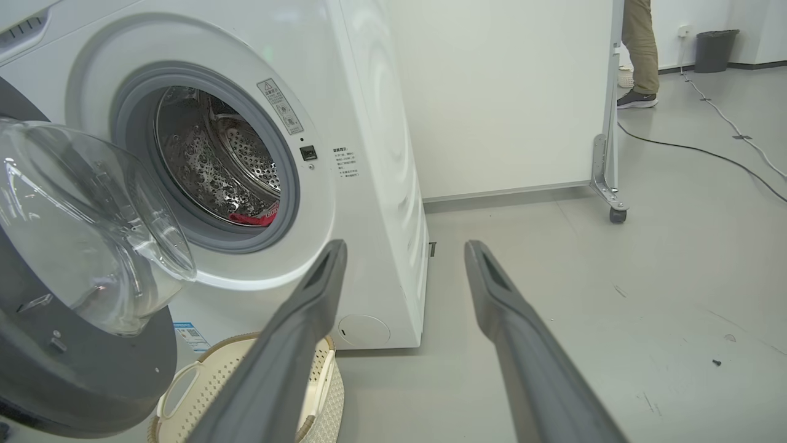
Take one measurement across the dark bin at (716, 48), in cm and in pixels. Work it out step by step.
Physical size ≈ 26.8 cm
Opposite edges: (716, 31), (716, 72)
Size in pixels = 72 - 31 = 41 px
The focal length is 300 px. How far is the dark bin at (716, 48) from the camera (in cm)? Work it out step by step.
Distance = focal length × physical size / size in pixels = 300 × 26.8 / 41 = 196.1 cm
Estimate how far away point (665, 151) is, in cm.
123.7
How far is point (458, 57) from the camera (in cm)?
84.1
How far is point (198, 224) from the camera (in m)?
0.588
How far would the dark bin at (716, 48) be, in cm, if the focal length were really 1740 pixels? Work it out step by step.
Distance = focal length × physical size / size in pixels = 1740 × 26.8 / 41 = 1137.4 cm
